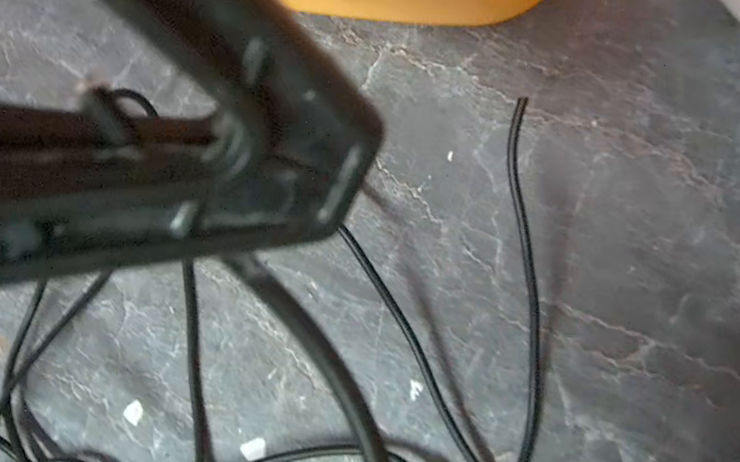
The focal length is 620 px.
Tell me if the point at (260, 218) is nearer to the camera than 27mm. Answer yes or no.
Answer:
No
From the camera, how far is the point at (397, 279)? No need to be exact.
Answer:
233mm or so.
Camera-to-point at (195, 384) range? No need to be exact.
Answer:
It's about 236mm away.
Determine the distance from the point at (260, 218) to the point at (710, 310). No need to be exact.
Answer:
They're about 193mm apart.
